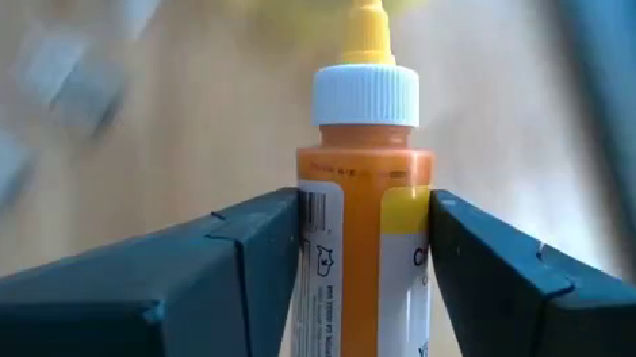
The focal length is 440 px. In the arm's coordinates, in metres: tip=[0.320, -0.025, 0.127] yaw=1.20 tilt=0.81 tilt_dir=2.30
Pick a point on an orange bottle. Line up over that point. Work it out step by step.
Orange bottle: pixel (363, 180)
Going straight down, the gripper lands at: (370, 206)
Gap right in the picture ≈ -0.011 m
Gap up in the picture ≈ 0.002 m
Picture right, in the arm's axes = (cos(yaw), sin(yaw)) = (cos(1.20), sin(1.20)) = (0.362, 0.932)
Picture up, in the arm's axes = (-sin(yaw), cos(yaw)) = (-0.932, 0.362)
Move = gap right * picture right + gap up * picture up = -0.011 * (0.362, 0.932) + 0.002 * (-0.932, 0.362) = (-0.006, -0.010) m
Goal = tip + move = (0.320, -0.025) + (-0.006, -0.010) = (0.314, -0.035) m
Distance to move = sqrt((-0.006)^2 + (-0.010)^2) = 0.012 m
Already lined up (within 0.02 m)? 0.012 < 0.02, so yes
